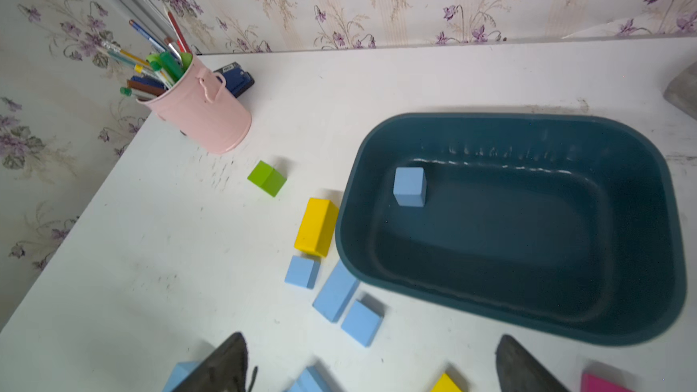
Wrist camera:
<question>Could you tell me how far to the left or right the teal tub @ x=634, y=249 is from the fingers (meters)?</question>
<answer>0.200 meters right.</answer>
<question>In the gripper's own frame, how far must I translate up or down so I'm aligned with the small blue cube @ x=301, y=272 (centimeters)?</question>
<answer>11.6 centimeters down.</answer>
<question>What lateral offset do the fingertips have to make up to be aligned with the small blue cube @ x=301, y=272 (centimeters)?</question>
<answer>8.2 centimeters left.</answer>
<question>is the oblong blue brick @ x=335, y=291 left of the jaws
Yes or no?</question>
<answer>Yes.</answer>
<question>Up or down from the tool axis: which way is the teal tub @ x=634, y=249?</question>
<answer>Down.</answer>
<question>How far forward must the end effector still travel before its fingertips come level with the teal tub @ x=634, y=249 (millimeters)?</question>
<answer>~108 millimeters.</answer>
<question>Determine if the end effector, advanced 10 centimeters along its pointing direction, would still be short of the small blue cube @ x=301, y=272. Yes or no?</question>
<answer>Yes.</answer>
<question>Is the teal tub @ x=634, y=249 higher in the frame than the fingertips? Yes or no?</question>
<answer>Yes.</answer>
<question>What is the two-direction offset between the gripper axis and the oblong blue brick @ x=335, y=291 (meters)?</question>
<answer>0.041 meters left, 0.119 meters down.</answer>
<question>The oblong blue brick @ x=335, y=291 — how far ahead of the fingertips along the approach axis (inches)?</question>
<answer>~5.8 inches.</answer>
